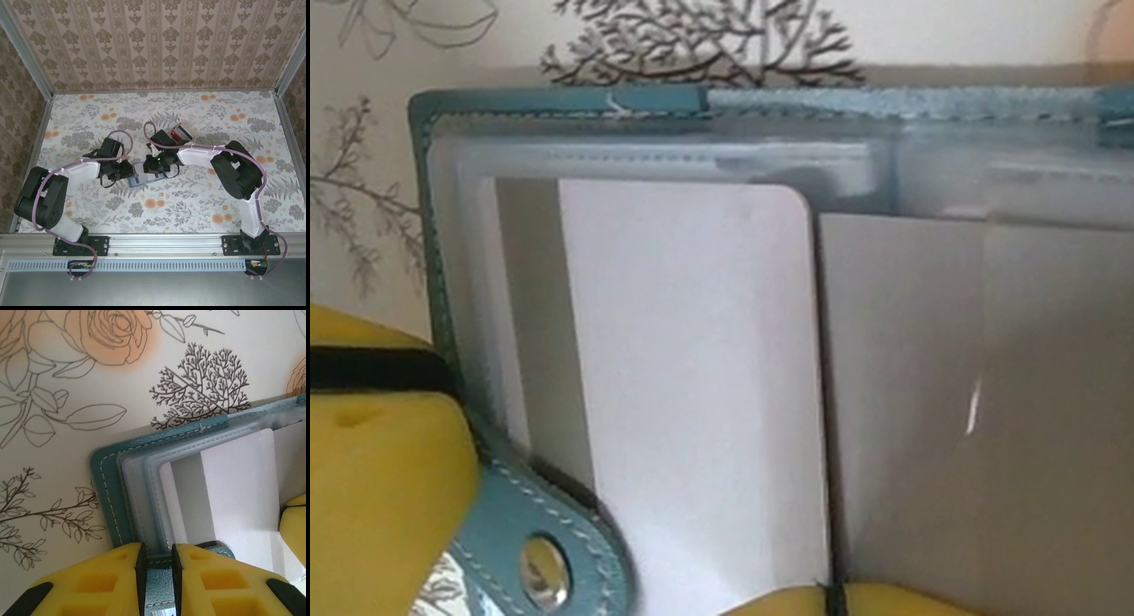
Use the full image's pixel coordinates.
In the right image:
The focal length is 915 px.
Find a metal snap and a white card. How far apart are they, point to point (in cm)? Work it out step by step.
Metal snap: pixel (548, 567), depth ≈ 11.7 cm
White card: pixel (692, 397), depth ≈ 9.9 cm
Gap across the image ≈ 3.2 cm
Depth gap = 11.7 - 9.9 = 1.8 cm
Total distance = √(gap across the image² + depth gap²) = √(3.2² + 1.8²) = 3.7 cm
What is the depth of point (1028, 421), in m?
0.077
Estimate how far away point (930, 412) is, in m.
0.083
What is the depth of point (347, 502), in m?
0.100
